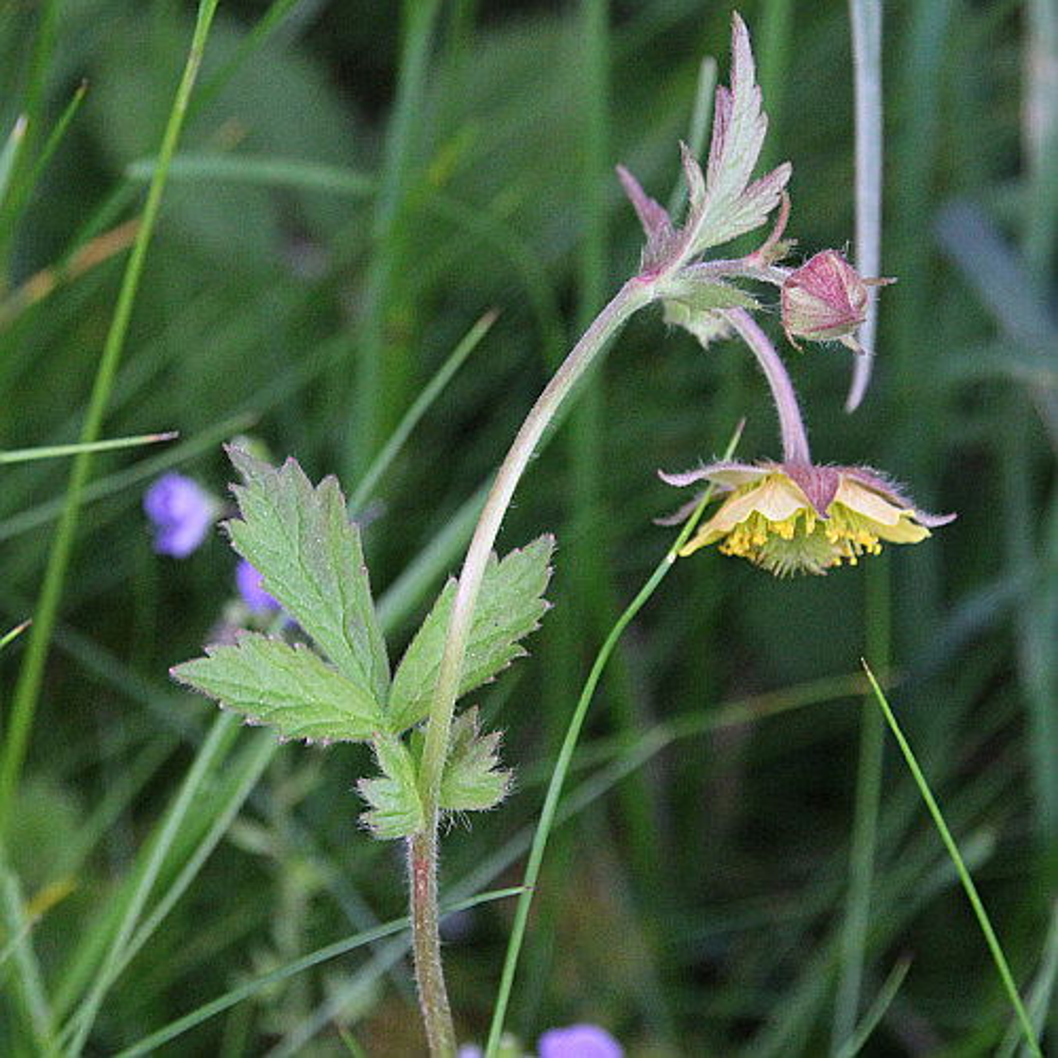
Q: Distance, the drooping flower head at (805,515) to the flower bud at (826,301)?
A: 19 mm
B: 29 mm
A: B
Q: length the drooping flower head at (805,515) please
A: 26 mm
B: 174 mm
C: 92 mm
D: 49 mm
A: A
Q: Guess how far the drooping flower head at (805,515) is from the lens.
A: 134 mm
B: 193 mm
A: B
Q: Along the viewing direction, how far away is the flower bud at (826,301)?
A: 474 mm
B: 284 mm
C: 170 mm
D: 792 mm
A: C
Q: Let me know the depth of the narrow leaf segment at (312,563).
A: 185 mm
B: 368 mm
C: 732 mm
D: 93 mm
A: A
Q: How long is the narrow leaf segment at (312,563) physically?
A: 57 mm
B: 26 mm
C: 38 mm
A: B
